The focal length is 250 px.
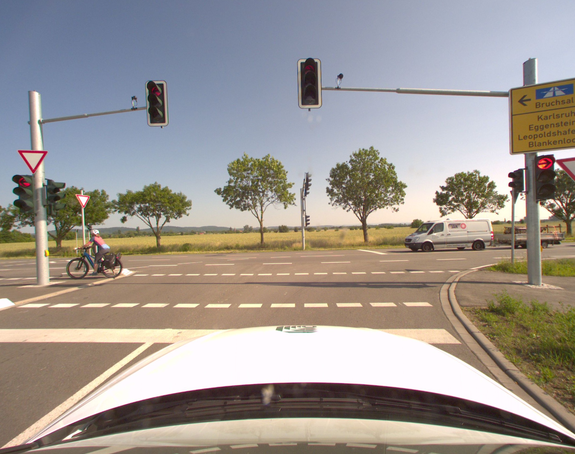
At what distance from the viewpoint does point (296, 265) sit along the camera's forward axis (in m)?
11.7

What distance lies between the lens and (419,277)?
788 cm

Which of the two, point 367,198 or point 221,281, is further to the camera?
point 367,198

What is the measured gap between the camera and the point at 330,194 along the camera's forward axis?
3600cm

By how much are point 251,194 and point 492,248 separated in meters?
25.2

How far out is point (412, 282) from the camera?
7.15 meters

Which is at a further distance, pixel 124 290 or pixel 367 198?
pixel 367 198

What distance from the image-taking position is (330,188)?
116 ft

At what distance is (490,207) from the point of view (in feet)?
106

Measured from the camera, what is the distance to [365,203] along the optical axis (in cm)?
3487

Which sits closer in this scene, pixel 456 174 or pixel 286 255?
pixel 286 255

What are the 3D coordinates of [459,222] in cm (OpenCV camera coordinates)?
(1229, -32, 1750)

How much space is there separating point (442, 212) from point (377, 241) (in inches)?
423

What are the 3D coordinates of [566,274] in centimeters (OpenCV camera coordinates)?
(927, 157, 805)

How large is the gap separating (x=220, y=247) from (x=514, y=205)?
1196 inches

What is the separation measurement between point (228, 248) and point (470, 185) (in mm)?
32159

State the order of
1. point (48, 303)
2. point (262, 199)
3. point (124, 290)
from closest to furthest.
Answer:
point (48, 303) → point (124, 290) → point (262, 199)

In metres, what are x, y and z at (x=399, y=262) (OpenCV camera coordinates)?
(5.40, 1.68, 11.86)

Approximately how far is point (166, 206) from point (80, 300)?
95.4 feet

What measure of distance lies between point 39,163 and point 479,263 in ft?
54.5

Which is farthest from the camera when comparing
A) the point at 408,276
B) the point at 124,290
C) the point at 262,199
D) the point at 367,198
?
the point at 262,199

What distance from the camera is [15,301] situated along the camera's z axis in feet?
19.3

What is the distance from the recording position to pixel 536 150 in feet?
21.2
